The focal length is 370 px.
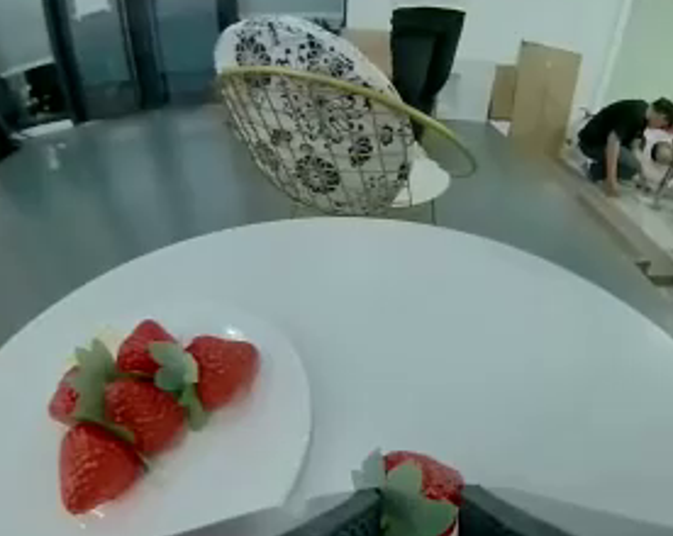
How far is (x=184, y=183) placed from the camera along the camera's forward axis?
214.7 centimetres

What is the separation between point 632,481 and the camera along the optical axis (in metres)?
0.12

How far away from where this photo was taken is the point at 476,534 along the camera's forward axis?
0.08 meters

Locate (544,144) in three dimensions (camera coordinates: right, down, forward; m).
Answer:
(1.895, -1.212, 3.051)

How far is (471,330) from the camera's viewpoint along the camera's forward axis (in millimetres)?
202

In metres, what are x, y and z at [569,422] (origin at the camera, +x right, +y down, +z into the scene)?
(0.113, 0.076, 0.147)

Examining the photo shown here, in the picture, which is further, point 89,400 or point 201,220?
point 201,220

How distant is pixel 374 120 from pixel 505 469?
500 mm

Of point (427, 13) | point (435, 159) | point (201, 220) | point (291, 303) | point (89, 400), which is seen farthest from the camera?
point (435, 159)

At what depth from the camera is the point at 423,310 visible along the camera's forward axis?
217mm

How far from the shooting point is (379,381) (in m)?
0.18

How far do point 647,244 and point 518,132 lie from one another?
5.634ft

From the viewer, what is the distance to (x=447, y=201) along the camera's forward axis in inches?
70.73

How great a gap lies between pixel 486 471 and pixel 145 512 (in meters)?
0.14

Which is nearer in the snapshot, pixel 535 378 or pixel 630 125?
pixel 535 378

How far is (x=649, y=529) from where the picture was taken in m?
0.10

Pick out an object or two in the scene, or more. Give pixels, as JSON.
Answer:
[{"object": "red strawberry", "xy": [435, 481]}]

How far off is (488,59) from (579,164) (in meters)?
1.22
